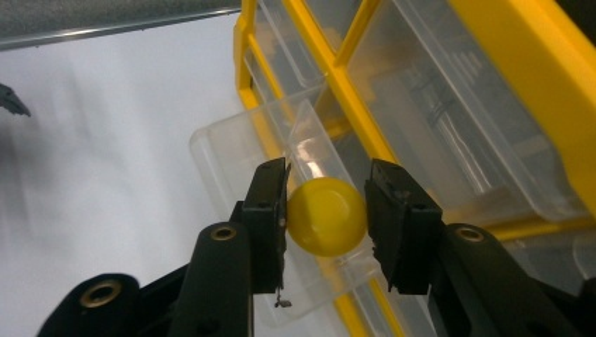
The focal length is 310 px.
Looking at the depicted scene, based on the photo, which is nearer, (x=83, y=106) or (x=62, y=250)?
(x=62, y=250)

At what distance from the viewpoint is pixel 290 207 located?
0.090 meters

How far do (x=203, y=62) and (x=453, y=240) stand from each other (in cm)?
42.3

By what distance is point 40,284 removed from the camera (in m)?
0.298

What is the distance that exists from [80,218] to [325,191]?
0.341m

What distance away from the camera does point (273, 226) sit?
0.243ft

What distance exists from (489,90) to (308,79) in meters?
0.123

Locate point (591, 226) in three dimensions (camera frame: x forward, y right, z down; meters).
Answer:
(0.097, 0.094, 0.018)

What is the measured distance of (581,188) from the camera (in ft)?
0.278

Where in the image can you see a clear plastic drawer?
(243, 153)

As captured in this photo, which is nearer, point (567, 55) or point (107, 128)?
point (567, 55)

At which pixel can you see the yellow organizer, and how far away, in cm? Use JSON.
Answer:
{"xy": [520, 77], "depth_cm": 9.1}

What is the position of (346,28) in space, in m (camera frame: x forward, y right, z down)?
(0.180, 0.029, -0.083)

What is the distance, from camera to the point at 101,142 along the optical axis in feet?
1.169

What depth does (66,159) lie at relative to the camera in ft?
1.121

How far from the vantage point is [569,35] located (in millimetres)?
82

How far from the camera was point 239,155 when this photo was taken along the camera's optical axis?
0.183 meters

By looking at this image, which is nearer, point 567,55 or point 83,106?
point 567,55

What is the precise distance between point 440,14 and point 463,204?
0.085m
